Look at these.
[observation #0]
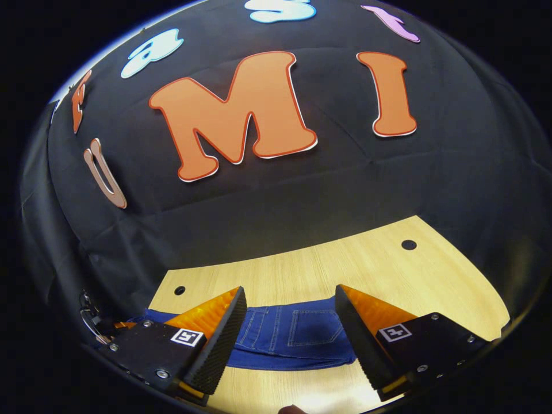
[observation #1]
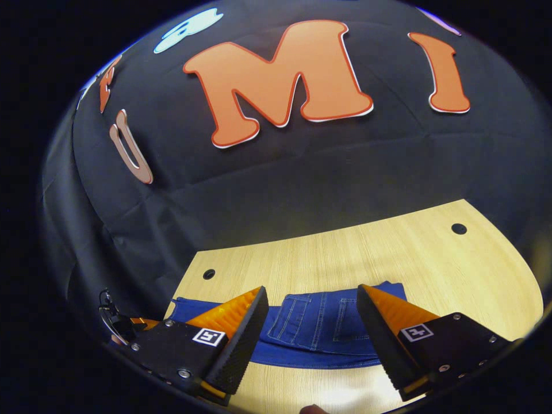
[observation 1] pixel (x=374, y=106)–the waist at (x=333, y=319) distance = 0.50 m
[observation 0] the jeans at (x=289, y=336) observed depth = 0.33 m
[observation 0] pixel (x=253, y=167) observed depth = 0.43 m
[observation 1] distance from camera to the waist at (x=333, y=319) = 0.29 m
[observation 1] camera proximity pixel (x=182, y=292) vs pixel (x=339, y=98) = Pixel (x=339, y=98)
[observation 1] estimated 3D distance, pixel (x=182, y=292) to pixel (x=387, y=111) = 0.87 m
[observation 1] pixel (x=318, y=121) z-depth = 0.33 m
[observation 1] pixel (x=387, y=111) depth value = 0.29 m
